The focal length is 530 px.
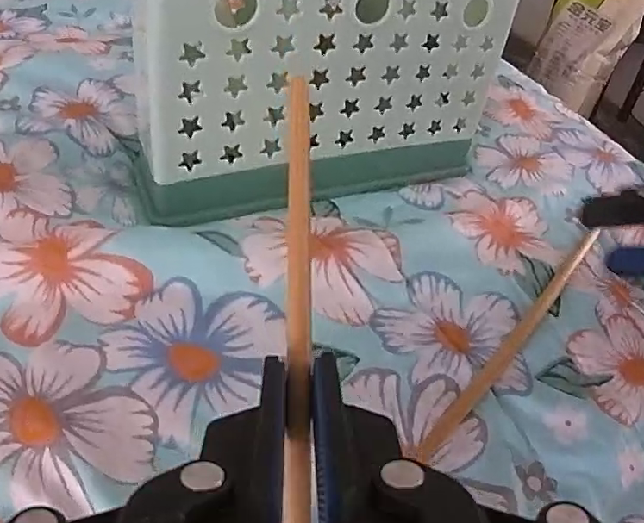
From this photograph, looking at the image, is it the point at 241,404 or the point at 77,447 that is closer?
the point at 77,447

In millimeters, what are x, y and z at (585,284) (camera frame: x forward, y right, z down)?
(243, 133, 12)

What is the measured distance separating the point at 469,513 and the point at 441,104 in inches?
9.13

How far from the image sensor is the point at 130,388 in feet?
0.53

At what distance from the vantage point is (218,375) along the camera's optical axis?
6.82 inches

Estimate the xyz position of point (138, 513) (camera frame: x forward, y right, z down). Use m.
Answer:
(0.064, -0.025, 0.035)

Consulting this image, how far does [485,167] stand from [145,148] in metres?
0.20

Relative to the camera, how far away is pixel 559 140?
338 millimetres

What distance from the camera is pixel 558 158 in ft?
1.04

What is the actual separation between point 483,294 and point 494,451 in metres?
0.08

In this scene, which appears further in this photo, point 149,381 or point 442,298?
point 442,298

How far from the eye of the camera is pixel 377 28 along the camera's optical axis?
210 mm

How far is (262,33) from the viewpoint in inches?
7.45

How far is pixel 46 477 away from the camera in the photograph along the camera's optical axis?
0.13m

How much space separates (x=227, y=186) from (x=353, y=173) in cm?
6.6

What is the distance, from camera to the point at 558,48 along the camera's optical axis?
1416 millimetres

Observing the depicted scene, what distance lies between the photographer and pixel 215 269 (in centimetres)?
20.1

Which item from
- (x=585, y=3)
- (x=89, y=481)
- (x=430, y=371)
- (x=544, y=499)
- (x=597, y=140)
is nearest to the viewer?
(x=89, y=481)

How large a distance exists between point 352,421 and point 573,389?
0.14 metres

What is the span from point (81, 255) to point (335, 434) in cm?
13.8

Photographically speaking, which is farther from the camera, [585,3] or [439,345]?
[585,3]

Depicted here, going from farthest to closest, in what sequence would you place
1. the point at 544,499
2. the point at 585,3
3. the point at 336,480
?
1. the point at 585,3
2. the point at 544,499
3. the point at 336,480

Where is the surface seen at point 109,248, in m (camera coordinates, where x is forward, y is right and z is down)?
(0.190, -0.081, -0.005)
